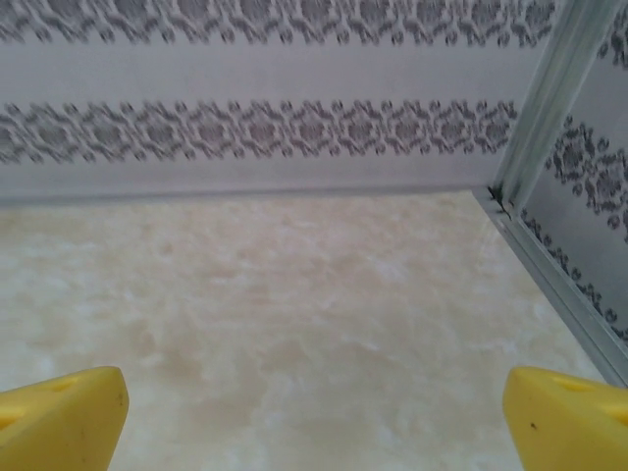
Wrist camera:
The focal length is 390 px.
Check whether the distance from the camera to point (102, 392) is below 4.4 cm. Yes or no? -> no
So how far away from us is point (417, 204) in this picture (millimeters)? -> about 475 mm
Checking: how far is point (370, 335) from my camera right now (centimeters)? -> about 32.7 cm
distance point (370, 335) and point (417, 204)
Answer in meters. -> about 0.209 m
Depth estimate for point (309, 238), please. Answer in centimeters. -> about 41.4 cm
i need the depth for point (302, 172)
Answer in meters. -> about 0.514 m
